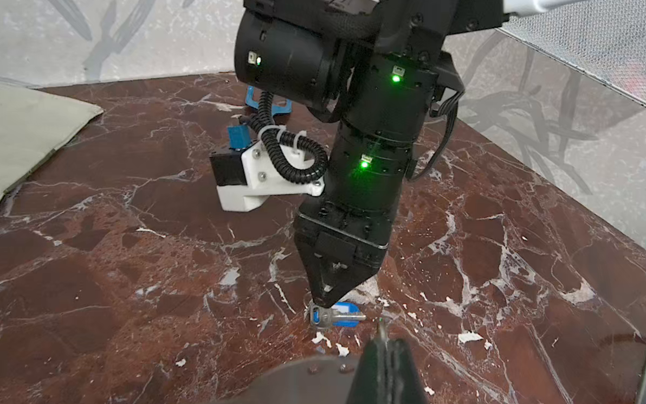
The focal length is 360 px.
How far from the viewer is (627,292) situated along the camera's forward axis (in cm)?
45.6

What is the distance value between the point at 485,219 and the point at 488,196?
0.060m

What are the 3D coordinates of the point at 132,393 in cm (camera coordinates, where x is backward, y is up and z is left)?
(-30.2, -12.3, 12.8)

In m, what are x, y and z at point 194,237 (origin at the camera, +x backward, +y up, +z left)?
(-0.405, -0.030, 0.125)

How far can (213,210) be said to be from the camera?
17.11 inches

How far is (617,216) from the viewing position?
609mm

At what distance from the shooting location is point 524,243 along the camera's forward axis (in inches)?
19.23

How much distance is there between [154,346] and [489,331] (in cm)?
31.0

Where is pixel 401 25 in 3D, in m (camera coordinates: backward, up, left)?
(-0.173, 0.085, -0.040)

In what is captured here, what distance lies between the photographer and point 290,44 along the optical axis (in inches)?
8.49

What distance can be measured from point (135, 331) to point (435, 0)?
0.320 m

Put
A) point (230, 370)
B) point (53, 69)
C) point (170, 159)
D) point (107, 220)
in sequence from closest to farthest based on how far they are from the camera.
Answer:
point (230, 370) → point (107, 220) → point (170, 159) → point (53, 69)

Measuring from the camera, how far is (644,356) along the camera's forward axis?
388 millimetres

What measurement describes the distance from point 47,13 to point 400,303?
0.565 metres

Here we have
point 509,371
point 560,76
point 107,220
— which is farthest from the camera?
point 560,76

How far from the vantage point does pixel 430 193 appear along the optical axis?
1.735ft

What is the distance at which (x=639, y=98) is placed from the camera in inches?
17.81

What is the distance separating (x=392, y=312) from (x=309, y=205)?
0.178 metres

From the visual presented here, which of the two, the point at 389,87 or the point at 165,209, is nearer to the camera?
the point at 389,87

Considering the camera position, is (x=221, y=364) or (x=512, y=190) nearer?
(x=221, y=364)

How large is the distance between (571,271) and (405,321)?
10.82 inches

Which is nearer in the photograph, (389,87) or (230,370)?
(389,87)

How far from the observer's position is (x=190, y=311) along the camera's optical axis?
350 millimetres
